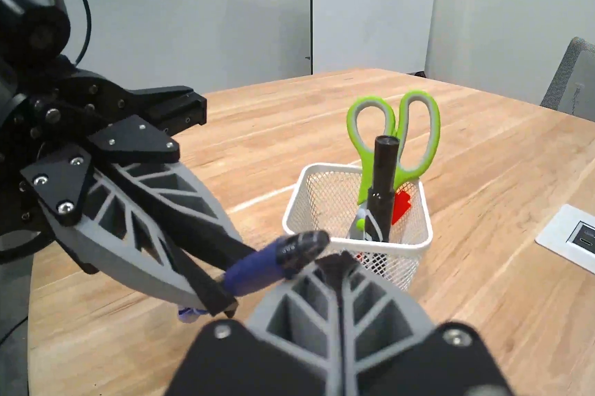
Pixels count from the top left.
Operator: A robot reported the green-handled scissors at 411,174 as the more distant object compared with the marker at 288,255. Was that report accurate?
a. no
b. yes
Robot: b
Operator: If a sheet were pulled sideways across the picture so it covered the green-handled scissors at 411,174 before the marker at 288,255, which side would it come from, left or right?
a. left
b. right
Robot: b
Operator: With x counting up from the image's left edge, would assigning the green-handled scissors at 411,174's x to the marker at 288,255 by mistake give an x that is too small or too large?
a. too large
b. too small
Robot: a
Operator: If this picture were rotated 90 degrees counterclockwise, which of the green-handled scissors at 411,174 or the marker at 288,255 would be further left?
a. the marker
b. the green-handled scissors
Robot: b
Operator: Would an on-camera flash light the green-handled scissors at 411,174 less strongly than the marker at 288,255?
a. no
b. yes
Robot: b
